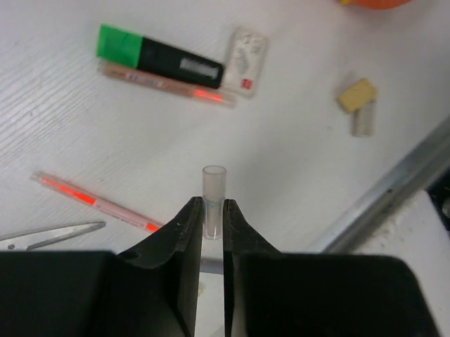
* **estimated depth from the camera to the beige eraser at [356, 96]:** 0.278 metres
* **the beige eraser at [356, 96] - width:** 0.022 metres
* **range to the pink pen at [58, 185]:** 0.227 metres
